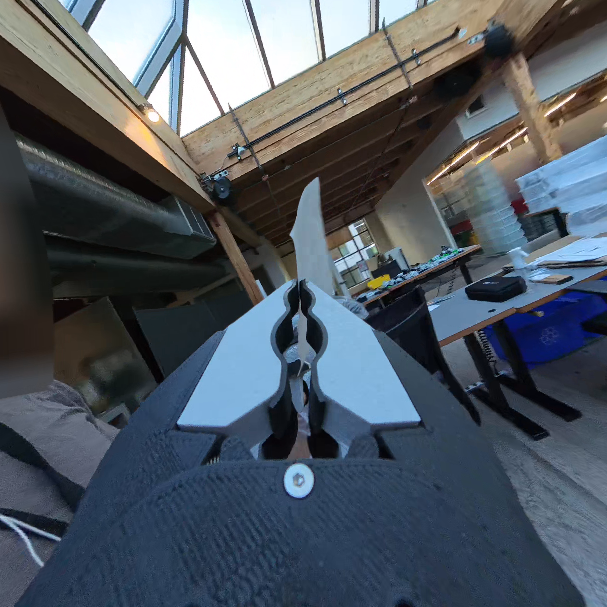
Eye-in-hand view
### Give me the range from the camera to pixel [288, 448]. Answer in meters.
Around 0.309 m.

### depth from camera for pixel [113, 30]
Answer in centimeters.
Around 247.8 cm.

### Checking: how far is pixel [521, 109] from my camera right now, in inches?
Around 147.3 in.

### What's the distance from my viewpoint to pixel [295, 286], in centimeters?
Around 12.6 cm.

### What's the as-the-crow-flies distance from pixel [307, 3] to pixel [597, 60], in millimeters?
Around 5681 mm.

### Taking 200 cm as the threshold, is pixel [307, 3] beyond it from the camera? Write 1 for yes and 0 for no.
1

